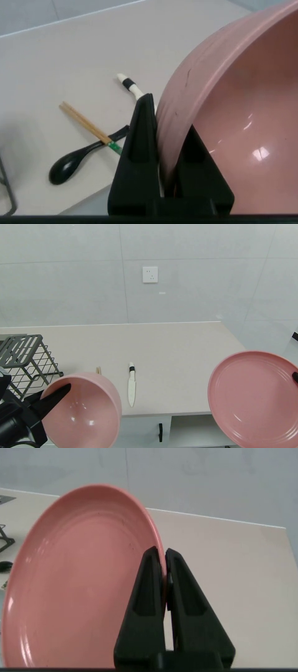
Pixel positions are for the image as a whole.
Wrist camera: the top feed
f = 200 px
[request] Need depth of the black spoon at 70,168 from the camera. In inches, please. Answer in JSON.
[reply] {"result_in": 13.2}
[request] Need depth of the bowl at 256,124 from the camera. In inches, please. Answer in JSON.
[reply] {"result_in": 6.0}
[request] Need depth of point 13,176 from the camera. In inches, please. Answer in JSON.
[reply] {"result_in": 13.4}
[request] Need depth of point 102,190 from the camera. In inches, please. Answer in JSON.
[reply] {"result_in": 13.1}
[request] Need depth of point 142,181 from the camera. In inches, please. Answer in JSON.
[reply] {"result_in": 2.7}
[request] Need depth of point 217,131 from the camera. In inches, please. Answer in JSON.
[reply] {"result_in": 5.7}
